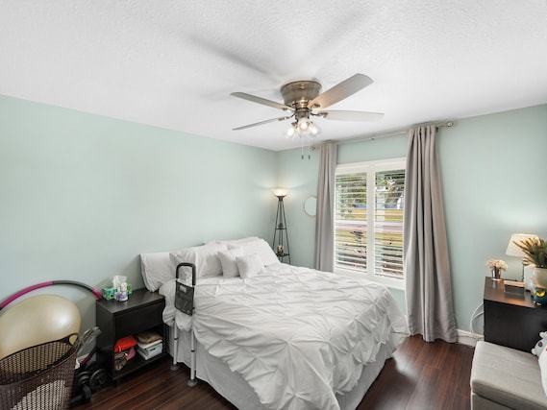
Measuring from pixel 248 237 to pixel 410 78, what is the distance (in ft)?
9.69

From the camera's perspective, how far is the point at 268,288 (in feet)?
8.73

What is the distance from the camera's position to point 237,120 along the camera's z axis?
117 inches

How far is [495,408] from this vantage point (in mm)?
1654

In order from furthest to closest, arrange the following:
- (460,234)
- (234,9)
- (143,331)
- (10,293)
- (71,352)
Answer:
(460,234)
(143,331)
(10,293)
(71,352)
(234,9)

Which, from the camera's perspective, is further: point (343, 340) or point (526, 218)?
point (526, 218)

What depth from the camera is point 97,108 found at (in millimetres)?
2485

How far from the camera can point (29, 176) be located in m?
2.23

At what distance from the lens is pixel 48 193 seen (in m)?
2.32

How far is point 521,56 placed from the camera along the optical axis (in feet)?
5.86

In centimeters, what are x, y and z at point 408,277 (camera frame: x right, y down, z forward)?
(164, 89, 329)

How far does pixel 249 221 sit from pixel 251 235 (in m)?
0.25

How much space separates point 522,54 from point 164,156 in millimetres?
3311

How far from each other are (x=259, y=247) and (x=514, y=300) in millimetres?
2645

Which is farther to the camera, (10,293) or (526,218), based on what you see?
(526,218)

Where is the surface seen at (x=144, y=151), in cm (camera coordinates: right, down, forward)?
(-153, -63, 300)

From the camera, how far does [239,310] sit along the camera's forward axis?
83.9 inches

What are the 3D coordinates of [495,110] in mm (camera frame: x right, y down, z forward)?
(2317, -988, 2849)

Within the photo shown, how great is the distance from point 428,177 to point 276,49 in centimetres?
247

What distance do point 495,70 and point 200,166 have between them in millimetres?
3120

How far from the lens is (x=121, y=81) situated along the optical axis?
199cm

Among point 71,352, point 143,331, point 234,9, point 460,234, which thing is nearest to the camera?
point 234,9

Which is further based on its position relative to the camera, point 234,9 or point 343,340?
point 343,340
